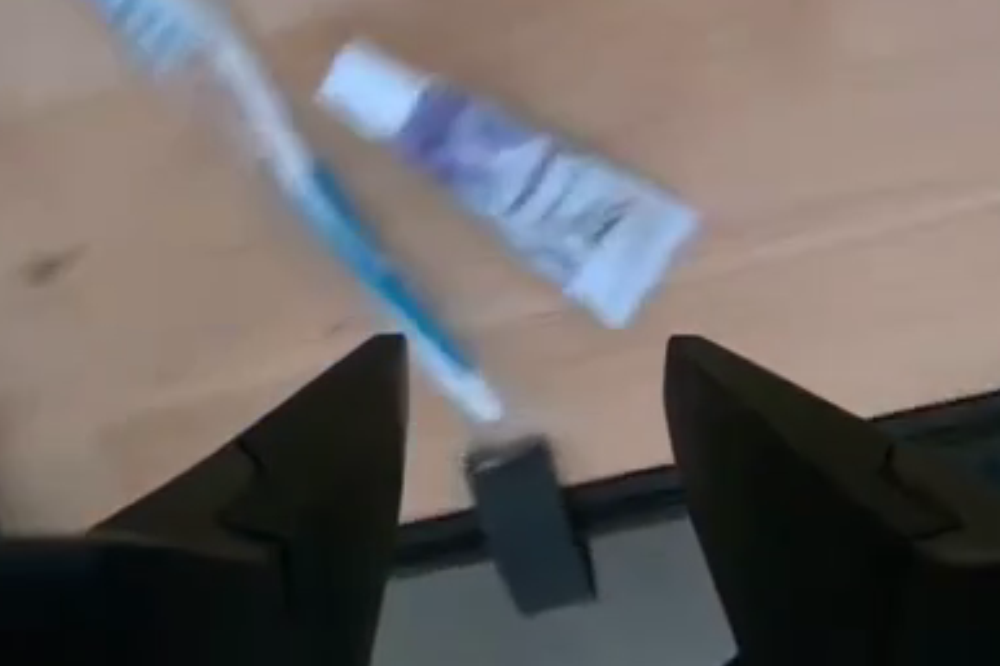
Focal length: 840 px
<question>Taking horizontal pixel position as a number rising toward the right, does the blue-and-white toothbrush at 278,149 score higher than the small white-and-purple toothpaste tube at 511,185?</question>
<answer>no</answer>
<question>Which way does the blue-and-white toothbrush at 278,149 travel if it's shoved inward, toward the photo's middle, right or left?</question>
<answer>right</answer>
